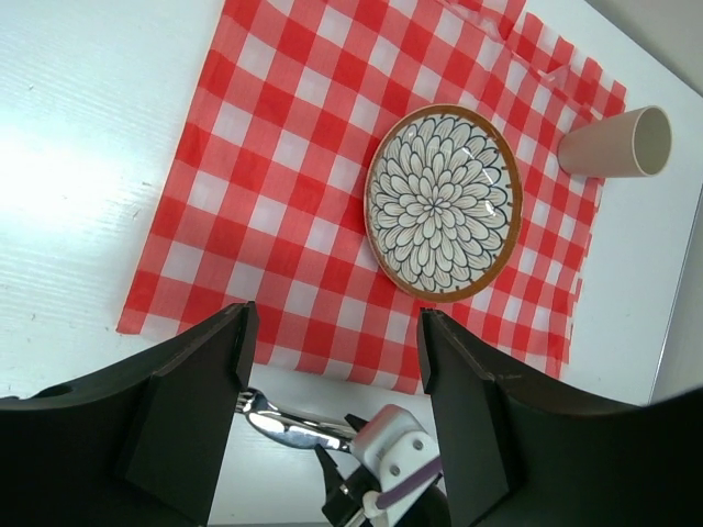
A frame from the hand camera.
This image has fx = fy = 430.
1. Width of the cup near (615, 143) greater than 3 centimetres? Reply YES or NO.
YES
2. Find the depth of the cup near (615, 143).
The cup near (615, 143) appears at a camera distance of 48.7 centimetres.
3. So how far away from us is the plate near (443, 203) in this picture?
Looking through the camera, the plate near (443, 203) is about 48.0 centimetres away.
